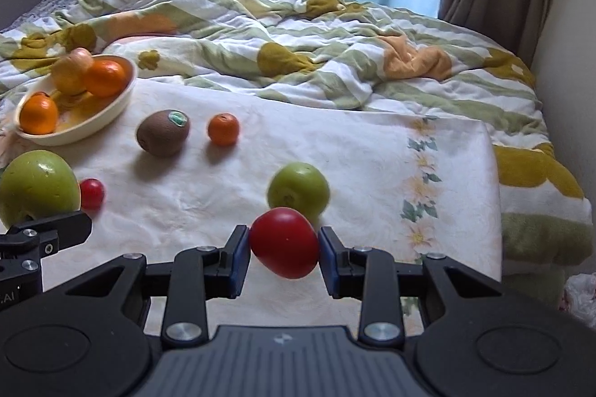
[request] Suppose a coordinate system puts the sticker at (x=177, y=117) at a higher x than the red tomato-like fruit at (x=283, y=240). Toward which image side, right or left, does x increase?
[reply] Left.
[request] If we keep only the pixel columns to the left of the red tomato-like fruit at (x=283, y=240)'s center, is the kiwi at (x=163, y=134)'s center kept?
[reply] Yes.
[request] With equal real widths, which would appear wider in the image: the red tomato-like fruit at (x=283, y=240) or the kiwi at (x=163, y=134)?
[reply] The red tomato-like fruit.
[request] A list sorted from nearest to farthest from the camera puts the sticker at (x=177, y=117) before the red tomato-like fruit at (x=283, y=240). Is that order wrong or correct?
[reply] Wrong.
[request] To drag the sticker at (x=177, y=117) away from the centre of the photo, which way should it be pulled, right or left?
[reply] Left.
